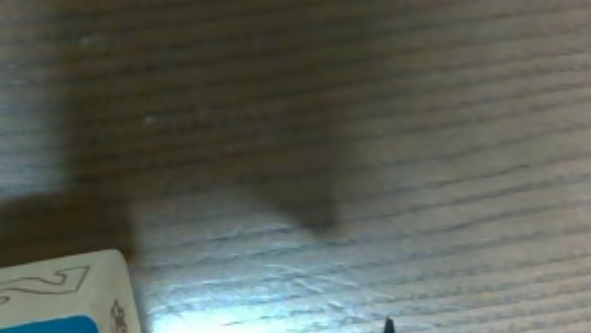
- For my depth test, please say which of pixel [479, 295] and pixel [19, 311] is the farther object.
- pixel [479, 295]
- Under 9 inches from the camera, pixel [6, 119]?
- yes
- Taking depth into account, what's the distance between pixel [479, 295] and pixel [259, 311]? Measure in inches. A rough figure will do.
- roughly 2 inches
- If you measured straight from pixel [532, 191] to pixel [52, 180] with a ruler, what would you get? Measure in inches. A rough figure will do.
- roughly 4 inches
- Is the gap between the camera and pixel [349, 256] smaller than 9 inches?
- yes
- Checking: how far is pixel [259, 311] from my camera right now? Measure in inches. A rough figure will do.
- roughly 5 inches
- how far is pixel [349, 256] from pixel [6, 119] in real life
Measure in inches. A rough figure will do.
- roughly 3 inches
